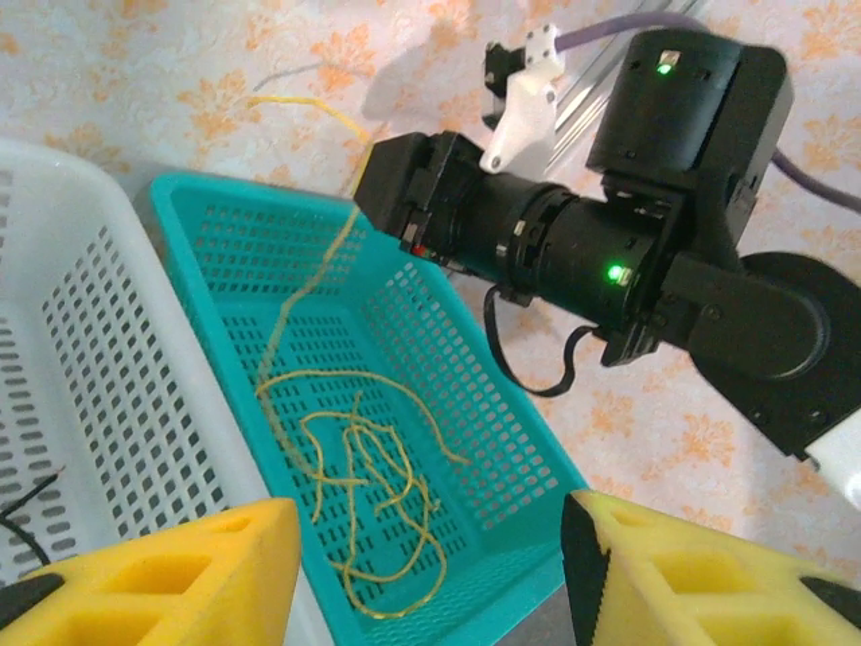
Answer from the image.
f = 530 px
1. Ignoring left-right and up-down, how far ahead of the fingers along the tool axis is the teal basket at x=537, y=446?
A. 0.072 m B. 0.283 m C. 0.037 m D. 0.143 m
B
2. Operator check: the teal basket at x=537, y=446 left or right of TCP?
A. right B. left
A
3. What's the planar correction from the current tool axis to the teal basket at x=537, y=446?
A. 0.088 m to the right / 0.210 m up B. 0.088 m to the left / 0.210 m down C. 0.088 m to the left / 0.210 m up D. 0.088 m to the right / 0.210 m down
D
